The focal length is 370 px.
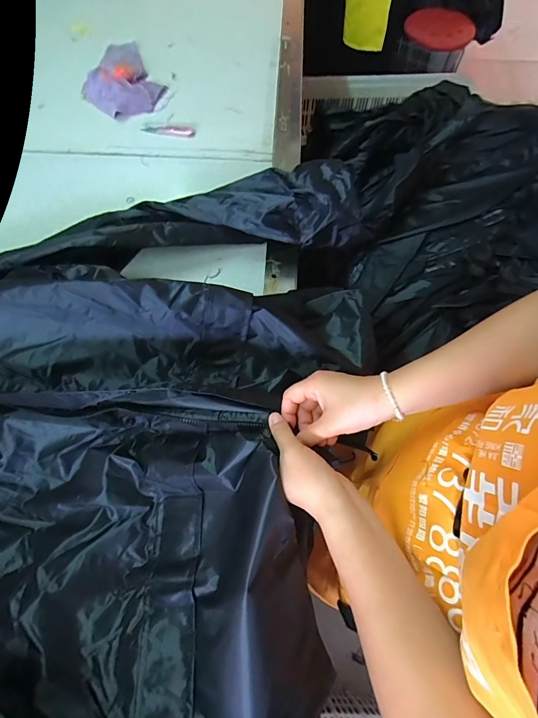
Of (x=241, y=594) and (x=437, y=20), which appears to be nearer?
(x=241, y=594)

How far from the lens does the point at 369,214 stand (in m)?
0.869

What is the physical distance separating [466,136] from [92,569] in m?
1.059

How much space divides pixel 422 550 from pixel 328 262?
0.717 m

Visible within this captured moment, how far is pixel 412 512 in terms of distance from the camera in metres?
0.339

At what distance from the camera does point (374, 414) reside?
0.345 m

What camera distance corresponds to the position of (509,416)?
25.1 centimetres

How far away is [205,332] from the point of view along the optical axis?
465mm

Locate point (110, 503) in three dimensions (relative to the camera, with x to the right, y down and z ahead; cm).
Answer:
(-18.2, 16.6, 42.1)

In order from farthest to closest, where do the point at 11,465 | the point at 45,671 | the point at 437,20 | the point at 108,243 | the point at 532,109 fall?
the point at 437,20, the point at 532,109, the point at 108,243, the point at 11,465, the point at 45,671

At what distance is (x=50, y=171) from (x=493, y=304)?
90.3cm

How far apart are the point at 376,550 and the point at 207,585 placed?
17.9cm

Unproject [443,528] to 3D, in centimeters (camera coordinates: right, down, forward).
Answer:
(14.7, 14.2, 30.7)

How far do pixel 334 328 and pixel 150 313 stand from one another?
24.8 centimetres

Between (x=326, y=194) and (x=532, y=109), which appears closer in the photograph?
(x=326, y=194)

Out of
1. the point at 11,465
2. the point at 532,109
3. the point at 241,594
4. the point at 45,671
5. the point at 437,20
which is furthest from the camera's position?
the point at 437,20

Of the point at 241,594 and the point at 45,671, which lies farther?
the point at 45,671

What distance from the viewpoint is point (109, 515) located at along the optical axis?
1.366 feet

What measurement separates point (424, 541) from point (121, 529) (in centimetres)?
31.3

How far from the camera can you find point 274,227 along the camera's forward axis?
1.724 feet

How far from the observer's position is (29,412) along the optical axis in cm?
44.8

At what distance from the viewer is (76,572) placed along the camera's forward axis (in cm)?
38.8

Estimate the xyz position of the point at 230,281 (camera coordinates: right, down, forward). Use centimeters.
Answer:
(-5.9, -11.8, 56.1)
